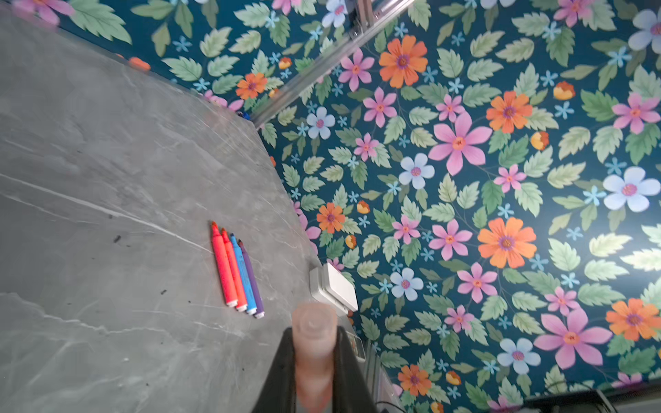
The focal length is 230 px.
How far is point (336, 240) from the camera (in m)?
0.72
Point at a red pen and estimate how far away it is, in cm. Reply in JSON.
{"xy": [242, 304], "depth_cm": 32.8}
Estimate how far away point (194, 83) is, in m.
0.51
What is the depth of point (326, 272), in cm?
54.5
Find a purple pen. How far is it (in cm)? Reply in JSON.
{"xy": [246, 258], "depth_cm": 38.0}
